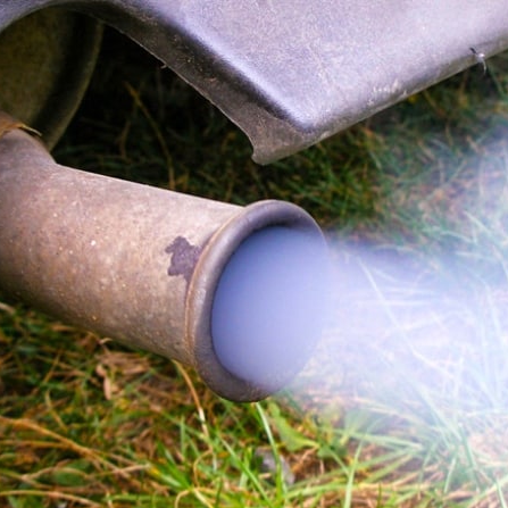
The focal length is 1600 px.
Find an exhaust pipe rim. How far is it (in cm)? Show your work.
Location: (209, 289)
Endpoints: (211, 389), (268, 200)
Apparent size = √((268 - 211)² + (389 - 200)²) = 197 px
True size ≈ 6.4 cm
Distance = focal length × true size / apparent size = 1600 × 6.4 / 197 = 52.0 cm
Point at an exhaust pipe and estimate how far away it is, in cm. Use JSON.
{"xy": [143, 258], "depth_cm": 52.8}
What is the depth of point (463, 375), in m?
0.782
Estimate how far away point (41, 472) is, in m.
0.744
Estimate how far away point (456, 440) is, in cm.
73.4
